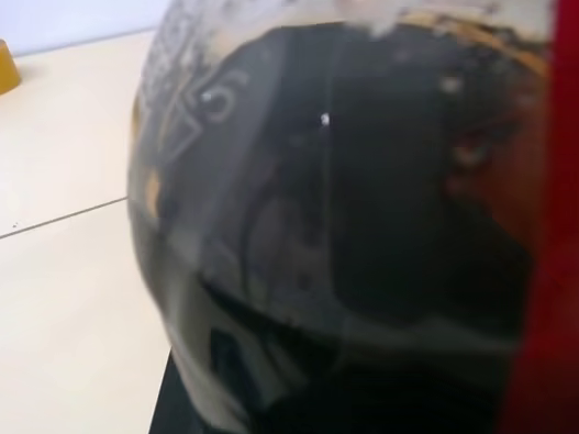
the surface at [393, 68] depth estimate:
119 mm
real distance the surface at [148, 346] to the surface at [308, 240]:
128 mm
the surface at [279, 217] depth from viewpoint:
102 mm
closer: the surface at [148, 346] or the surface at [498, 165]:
the surface at [498, 165]
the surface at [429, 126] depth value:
104 mm
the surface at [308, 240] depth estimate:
96 mm
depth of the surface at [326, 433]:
84 mm
